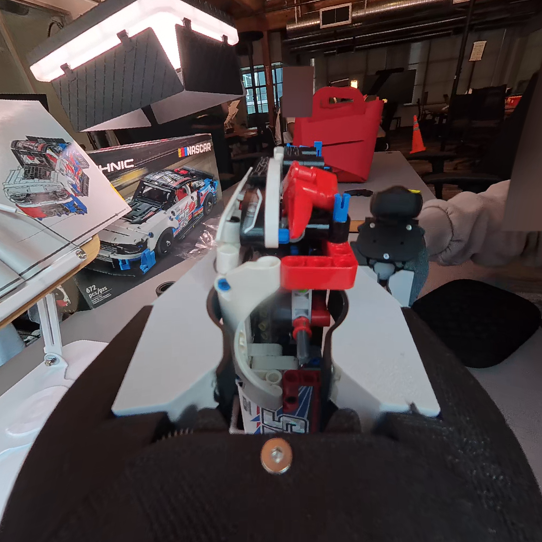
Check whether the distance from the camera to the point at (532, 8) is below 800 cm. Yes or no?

Yes.

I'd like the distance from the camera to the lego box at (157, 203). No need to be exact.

57 cm.

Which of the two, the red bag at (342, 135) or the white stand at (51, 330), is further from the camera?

The red bag.

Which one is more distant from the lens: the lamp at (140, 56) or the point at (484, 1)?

The point at (484, 1).

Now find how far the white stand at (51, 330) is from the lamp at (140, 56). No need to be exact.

38 cm.

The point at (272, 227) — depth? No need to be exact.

8 cm.

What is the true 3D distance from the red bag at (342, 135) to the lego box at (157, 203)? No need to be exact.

68 cm.

